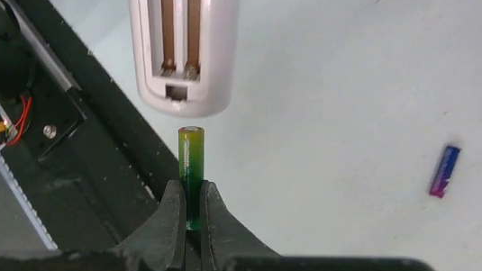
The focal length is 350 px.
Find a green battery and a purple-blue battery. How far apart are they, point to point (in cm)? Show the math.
Green battery: at (190, 136), depth ≈ 14.1 cm
Purple-blue battery: at (450, 152), depth ≈ 28.4 cm
Offset across the image ≈ 20.9 cm
Depth offset = 28.4 - 14.1 = 14.3 cm
Straight-line distance = sqrt(offset across the image^2 + depth offset^2) = sqrt(20.9^2 + 14.3^2) = 25.3 cm
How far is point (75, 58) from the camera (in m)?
0.40
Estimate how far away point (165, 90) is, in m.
0.16
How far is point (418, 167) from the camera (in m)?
0.29
